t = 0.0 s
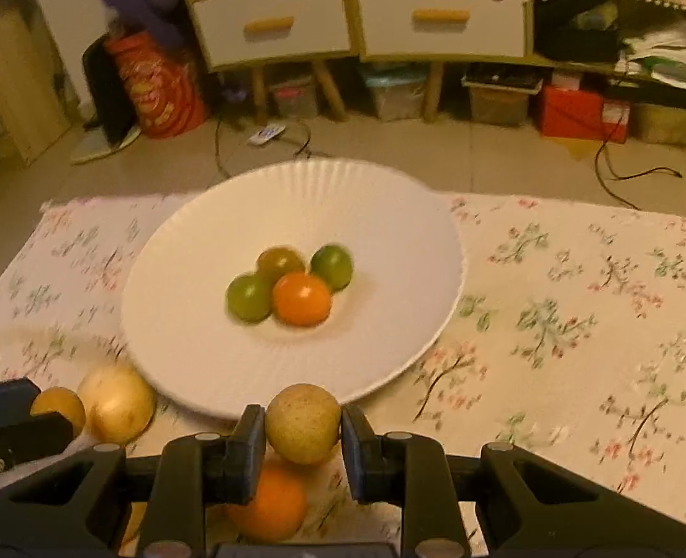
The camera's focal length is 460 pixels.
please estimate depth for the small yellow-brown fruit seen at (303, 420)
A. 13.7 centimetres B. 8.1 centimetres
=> A
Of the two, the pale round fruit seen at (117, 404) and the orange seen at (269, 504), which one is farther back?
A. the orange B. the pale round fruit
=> B
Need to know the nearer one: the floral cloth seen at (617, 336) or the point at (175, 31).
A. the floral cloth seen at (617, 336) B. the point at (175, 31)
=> A
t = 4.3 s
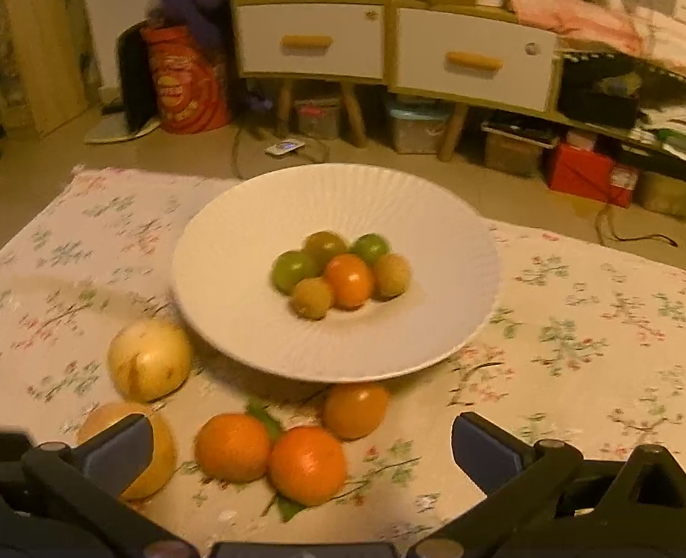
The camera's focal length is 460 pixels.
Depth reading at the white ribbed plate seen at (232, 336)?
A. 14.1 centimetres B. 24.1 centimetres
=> B
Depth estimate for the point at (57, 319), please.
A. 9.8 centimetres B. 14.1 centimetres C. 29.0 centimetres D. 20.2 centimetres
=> C
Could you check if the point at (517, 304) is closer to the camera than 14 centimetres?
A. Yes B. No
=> B
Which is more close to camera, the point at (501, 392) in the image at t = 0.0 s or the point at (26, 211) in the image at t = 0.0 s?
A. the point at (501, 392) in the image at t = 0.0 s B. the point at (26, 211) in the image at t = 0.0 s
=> A
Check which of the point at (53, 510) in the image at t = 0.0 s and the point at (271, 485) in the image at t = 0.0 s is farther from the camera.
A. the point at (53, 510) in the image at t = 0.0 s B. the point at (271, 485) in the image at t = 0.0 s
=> B
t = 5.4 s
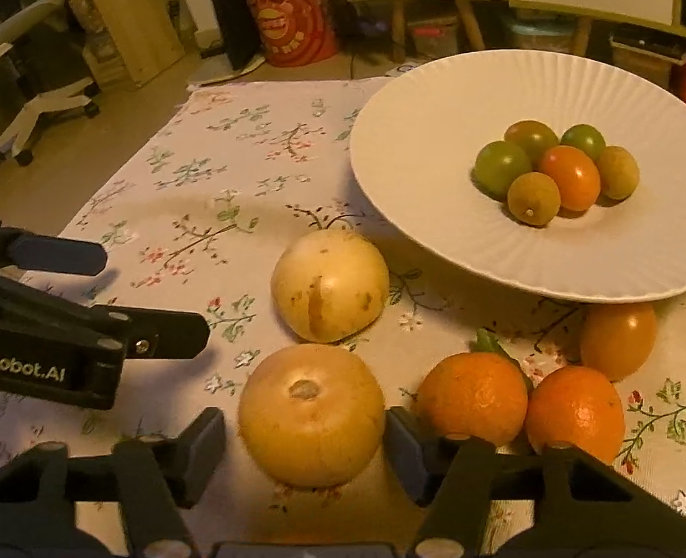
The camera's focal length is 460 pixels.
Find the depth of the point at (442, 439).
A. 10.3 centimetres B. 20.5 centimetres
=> A
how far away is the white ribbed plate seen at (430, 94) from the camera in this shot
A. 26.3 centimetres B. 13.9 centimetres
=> A
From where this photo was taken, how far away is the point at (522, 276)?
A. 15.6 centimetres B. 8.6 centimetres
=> A
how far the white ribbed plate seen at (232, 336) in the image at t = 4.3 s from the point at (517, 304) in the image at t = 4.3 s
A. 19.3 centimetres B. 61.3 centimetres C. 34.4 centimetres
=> A
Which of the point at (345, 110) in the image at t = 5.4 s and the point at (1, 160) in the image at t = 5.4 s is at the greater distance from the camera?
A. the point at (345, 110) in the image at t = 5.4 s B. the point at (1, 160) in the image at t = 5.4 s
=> B
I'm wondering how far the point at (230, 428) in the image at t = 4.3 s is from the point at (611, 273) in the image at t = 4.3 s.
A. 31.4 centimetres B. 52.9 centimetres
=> A
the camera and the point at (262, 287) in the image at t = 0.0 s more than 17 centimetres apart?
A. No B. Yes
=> B
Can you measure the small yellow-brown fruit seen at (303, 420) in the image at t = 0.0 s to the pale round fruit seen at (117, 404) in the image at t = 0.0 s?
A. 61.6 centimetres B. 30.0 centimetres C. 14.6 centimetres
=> C
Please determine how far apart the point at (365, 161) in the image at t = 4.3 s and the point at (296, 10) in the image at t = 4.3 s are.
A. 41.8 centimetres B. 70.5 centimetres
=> A
